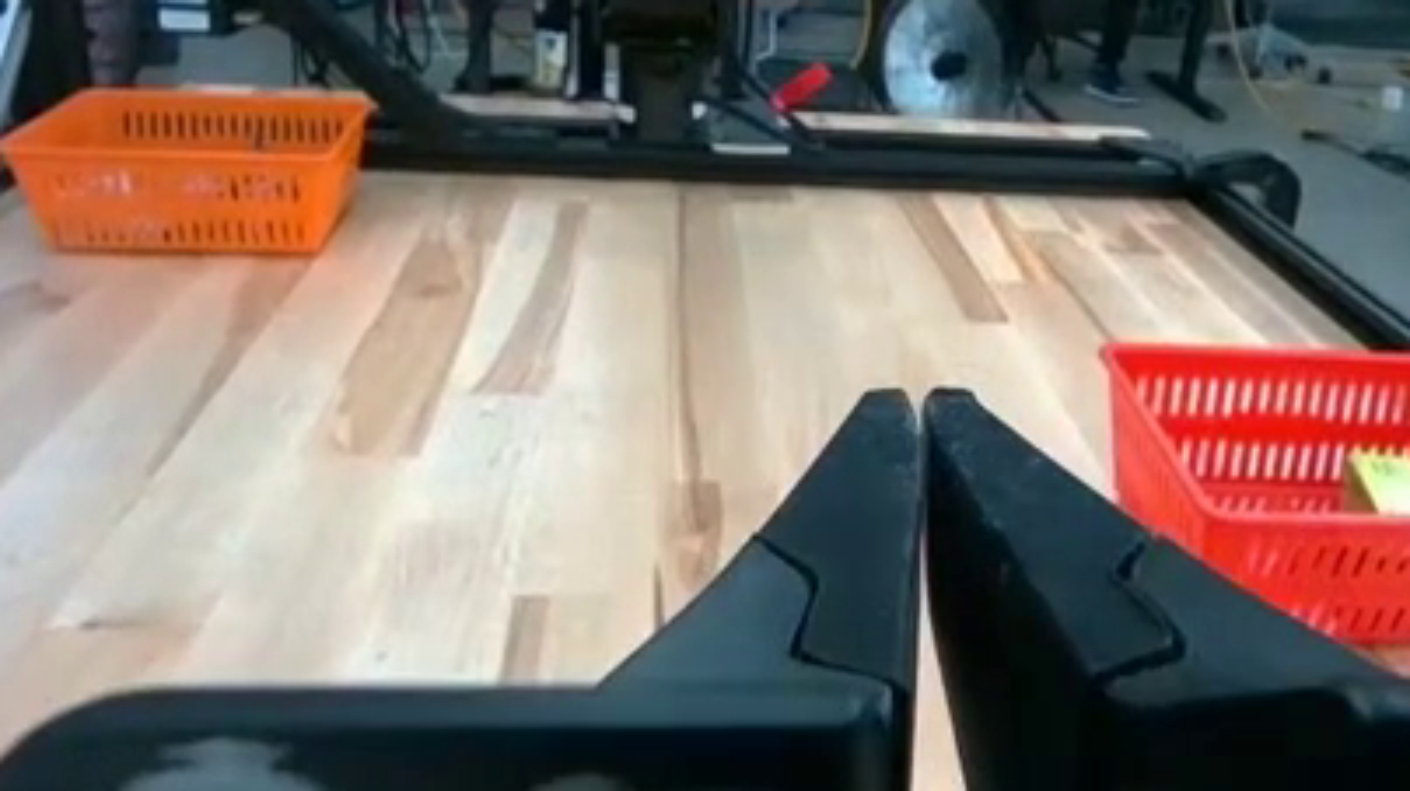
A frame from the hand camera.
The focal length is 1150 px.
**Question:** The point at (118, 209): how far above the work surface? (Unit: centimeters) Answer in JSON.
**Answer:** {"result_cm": 2.6}

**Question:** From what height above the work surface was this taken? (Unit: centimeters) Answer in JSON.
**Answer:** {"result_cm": 23.9}

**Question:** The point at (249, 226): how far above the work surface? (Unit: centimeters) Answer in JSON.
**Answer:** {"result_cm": 1.7}

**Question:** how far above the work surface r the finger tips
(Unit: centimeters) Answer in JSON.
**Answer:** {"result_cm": 18.1}

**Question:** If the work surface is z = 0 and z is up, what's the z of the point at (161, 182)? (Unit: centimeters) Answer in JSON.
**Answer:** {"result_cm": 4.0}

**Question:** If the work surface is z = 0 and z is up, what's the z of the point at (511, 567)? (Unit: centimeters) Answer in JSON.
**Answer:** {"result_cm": 0.0}

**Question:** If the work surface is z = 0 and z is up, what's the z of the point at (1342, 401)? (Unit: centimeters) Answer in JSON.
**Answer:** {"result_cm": 3.6}

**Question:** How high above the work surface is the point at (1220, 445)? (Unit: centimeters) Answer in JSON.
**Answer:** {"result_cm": 1.8}

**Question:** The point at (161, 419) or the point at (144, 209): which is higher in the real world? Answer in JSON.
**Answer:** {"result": "point at (144, 209)"}

